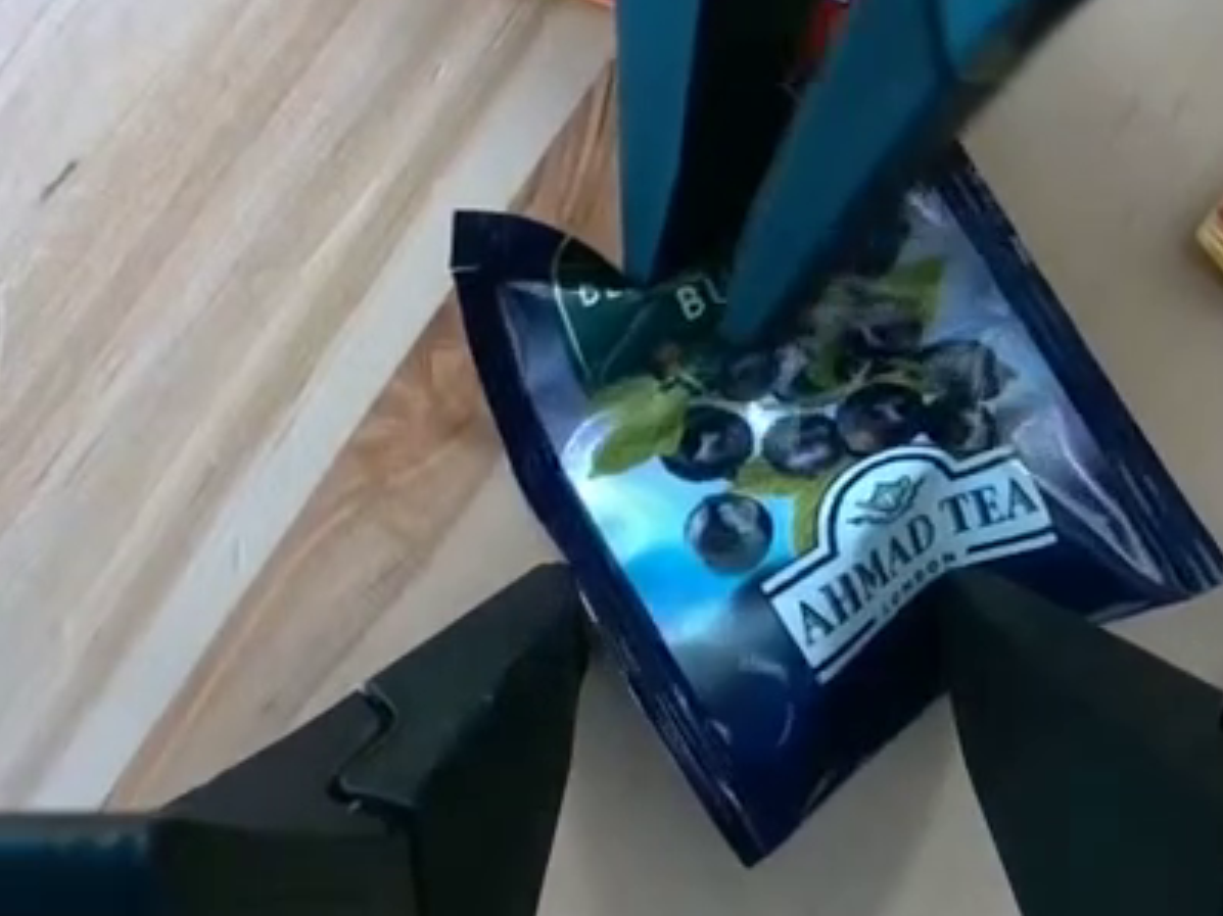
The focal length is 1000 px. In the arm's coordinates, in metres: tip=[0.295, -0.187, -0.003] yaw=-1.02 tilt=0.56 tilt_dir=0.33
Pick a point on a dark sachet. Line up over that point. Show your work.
Dark sachet: pixel (761, 485)
Going straight down, the gripper lands at: (775, 619)
Gap right in the picture ≈ -0.002 m
Gap up in the picture ≈ 0.014 m
Picture right, in the arm's axes = (cos(yaw), sin(yaw)) = (cos(-1.02), sin(-1.02)) = (0.523, -0.852)
Picture up, in the arm's axes = (-sin(yaw), cos(yaw)) = (0.852, 0.523)
Move = gap right · picture right + gap up · picture up = -0.002 · (0.523, -0.852) + 0.014 · (0.852, 0.523) = (0.011, 0.009) m
Target = tip + move = (0.295, -0.187) + (0.011, 0.009) = (0.306, -0.178) m
Length of the move = √(0.011² + 0.009²) = 0.014 m
Already lined up (within 0.02 m)? 0.014 < 0.02, so yes
